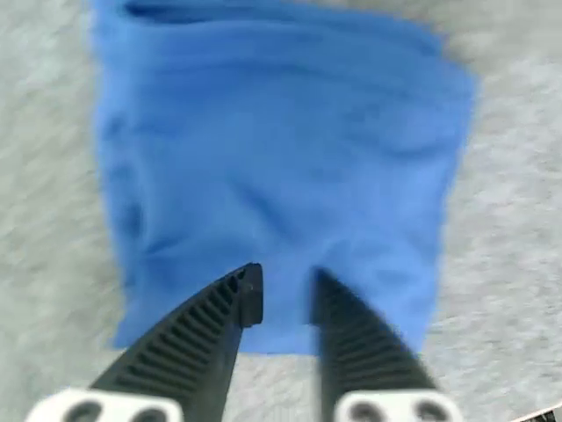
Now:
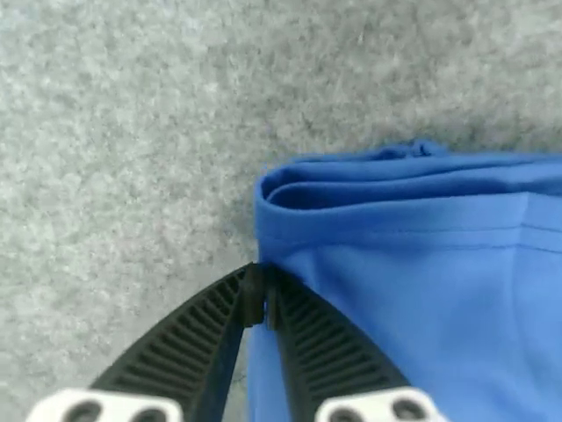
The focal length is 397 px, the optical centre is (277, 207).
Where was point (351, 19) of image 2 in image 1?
out of view
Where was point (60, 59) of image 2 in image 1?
out of view
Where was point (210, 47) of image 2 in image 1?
out of view
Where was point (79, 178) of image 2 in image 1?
out of view
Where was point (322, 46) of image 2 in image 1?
out of view
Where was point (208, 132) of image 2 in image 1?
out of view
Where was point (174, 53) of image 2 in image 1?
out of view
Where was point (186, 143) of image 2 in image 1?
out of view
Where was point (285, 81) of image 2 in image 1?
out of view
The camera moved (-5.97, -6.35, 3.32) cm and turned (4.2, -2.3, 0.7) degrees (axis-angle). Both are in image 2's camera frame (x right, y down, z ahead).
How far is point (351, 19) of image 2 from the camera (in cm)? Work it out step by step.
In image 1: out of view, so can't triangulate
Estimated depth ≈ 12.9 cm
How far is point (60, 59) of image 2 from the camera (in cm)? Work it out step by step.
In image 1: out of view, so can't triangulate
Estimated depth ≈ 13.0 cm
